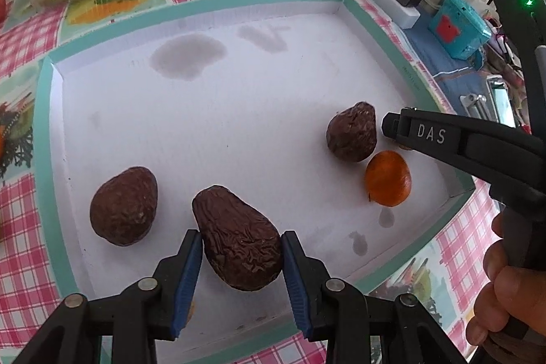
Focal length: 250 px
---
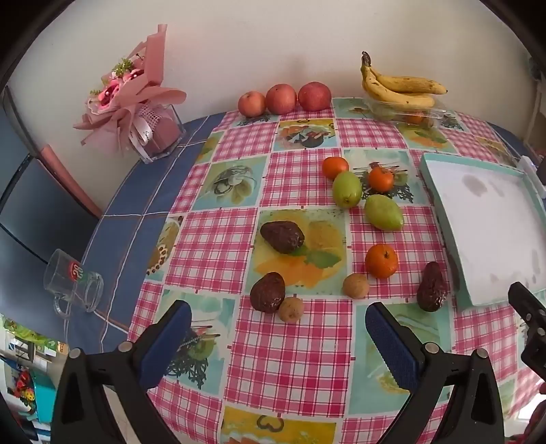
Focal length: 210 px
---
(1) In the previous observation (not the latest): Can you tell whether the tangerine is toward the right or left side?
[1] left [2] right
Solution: 2
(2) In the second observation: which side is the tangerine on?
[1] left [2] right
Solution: 2
